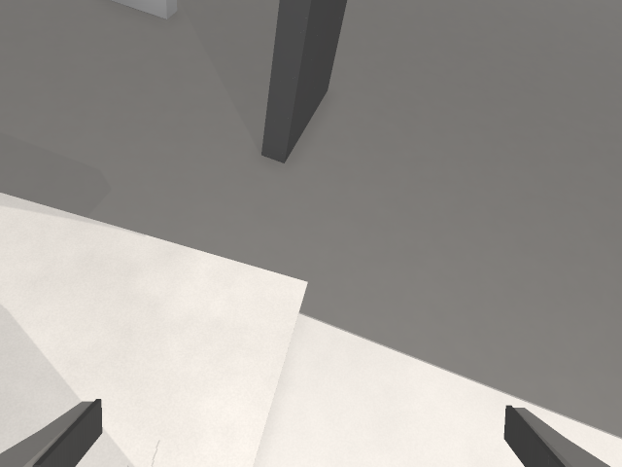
**how much to nudge the hand left or right for pixel x=592, y=430**
12.2 centimeters to the right.

**how much to nudge the hand left or right for pixel x=57, y=360**
9.6 centimeters to the left.

**how much to nudge the hand left or right for pixel x=463, y=440**
6.3 centimeters to the right.

**you need to point at pixel x=592, y=430 - up or down in your camera picture?**
Down.

**Question for the scene: gripper goes 20 centimeters ahead in its facing direction — is pixel x=57, y=360 still beyond it? (yes/no)**
No.

**Going 6 centimeters along the direction the fingers point: short of pixel x=463, y=440 still? (yes/no)**
Yes.

